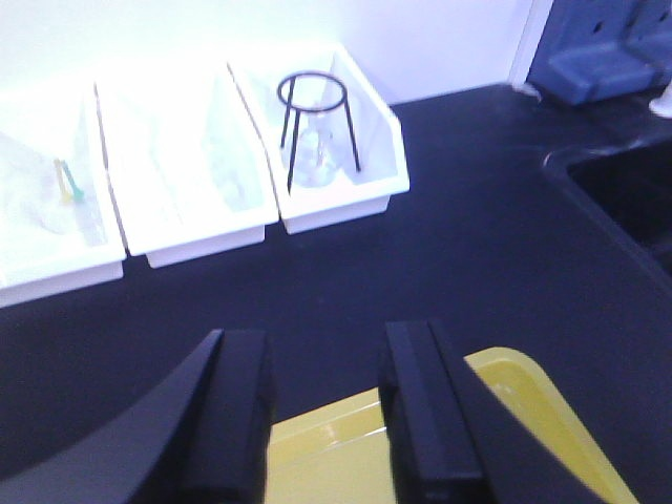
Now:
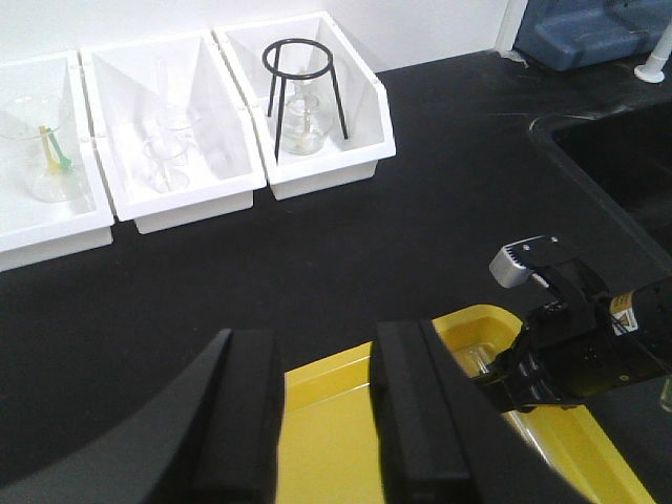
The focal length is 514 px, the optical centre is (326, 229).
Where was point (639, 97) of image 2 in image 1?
[655, 131]
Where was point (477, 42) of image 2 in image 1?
[490, 75]
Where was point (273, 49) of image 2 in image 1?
[287, 83]
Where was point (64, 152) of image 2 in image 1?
[78, 184]
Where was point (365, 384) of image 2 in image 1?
[378, 429]
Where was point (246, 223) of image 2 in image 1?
[257, 257]
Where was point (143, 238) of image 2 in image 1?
[154, 273]
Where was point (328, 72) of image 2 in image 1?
[341, 106]
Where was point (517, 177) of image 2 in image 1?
[532, 213]
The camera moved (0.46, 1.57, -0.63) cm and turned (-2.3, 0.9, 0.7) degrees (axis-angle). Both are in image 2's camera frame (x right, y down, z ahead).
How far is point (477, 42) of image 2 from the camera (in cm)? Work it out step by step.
Same point in image 1: (490, 75)
Lens distortion: small
With the camera's turn undone = (490, 75) rotated by (2.3, -0.9, -0.7) degrees = (481, 51)
Parallax in y = 51 - 42 = 9 px, too small to triangulate
Estimated depth ≈ 84.9 cm
